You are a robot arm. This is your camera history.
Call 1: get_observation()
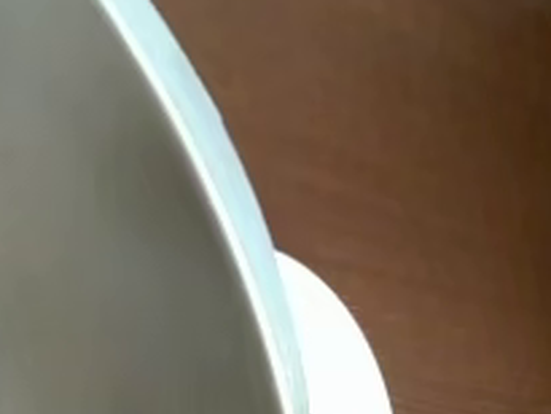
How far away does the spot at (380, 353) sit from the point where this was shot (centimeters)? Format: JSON {"estimate_cm": 49.0}
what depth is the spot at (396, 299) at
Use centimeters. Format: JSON {"estimate_cm": 51.5}
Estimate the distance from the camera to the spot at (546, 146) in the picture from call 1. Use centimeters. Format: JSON {"estimate_cm": 71.1}
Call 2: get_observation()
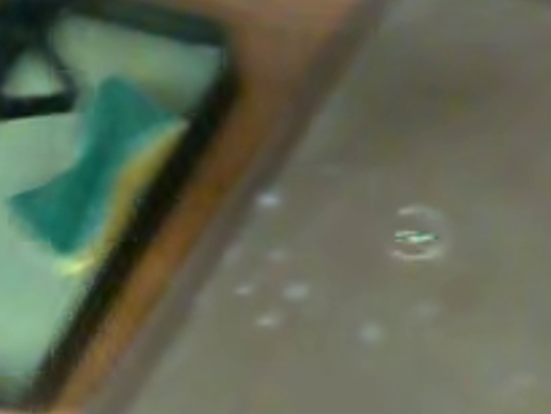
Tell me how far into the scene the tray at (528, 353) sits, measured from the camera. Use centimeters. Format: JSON {"estimate_cm": 44.3}
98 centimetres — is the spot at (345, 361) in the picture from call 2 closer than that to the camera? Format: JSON {"estimate": true}
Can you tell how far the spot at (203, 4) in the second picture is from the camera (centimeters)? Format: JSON {"estimate_cm": 62.1}
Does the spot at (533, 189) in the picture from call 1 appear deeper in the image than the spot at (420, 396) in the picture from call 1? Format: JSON {"estimate": true}
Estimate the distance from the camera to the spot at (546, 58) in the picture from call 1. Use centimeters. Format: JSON {"estimate_cm": 76.6}
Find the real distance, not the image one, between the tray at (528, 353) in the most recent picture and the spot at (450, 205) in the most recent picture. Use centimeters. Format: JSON {"estimate_cm": 9.5}
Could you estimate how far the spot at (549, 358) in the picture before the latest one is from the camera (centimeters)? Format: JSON {"estimate_cm": 61.5}
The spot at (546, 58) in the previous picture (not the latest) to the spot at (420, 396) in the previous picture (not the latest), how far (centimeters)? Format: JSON {"estimate_cm": 39.0}
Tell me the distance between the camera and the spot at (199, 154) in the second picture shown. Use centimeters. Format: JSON {"estimate_cm": 55.2}
